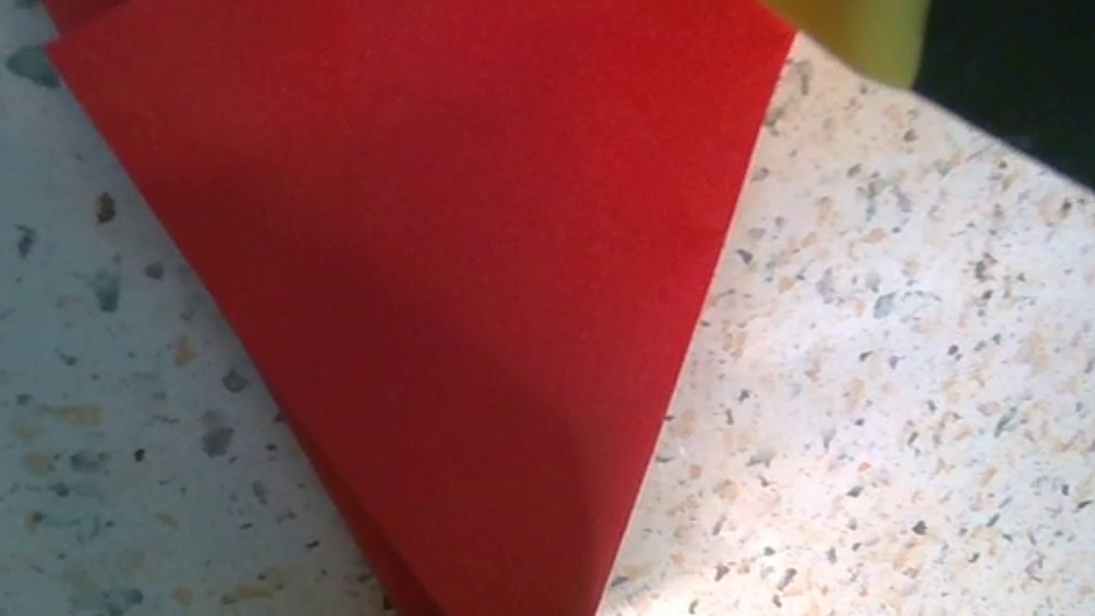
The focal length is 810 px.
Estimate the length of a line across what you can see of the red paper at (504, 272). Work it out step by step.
True size ≈ 6.0 cm
Endpoints: (288, 408), (759, 113)
Size in pixels = √((759 − 288)² + (408 − 113)²) = 556 px
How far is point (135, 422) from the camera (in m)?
0.07
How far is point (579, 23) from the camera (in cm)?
7.8
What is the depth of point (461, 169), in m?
0.08
